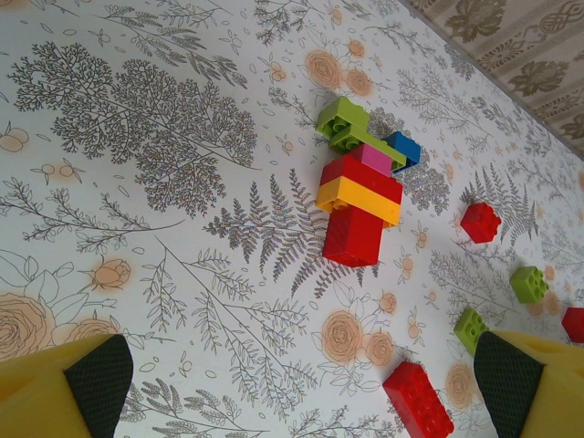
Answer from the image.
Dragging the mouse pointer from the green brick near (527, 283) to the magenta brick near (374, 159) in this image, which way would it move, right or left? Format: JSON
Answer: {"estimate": "left"}
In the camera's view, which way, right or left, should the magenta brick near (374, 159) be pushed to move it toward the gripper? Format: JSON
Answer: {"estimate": "left"}
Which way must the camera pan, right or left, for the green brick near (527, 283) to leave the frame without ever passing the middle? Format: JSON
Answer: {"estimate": "left"}
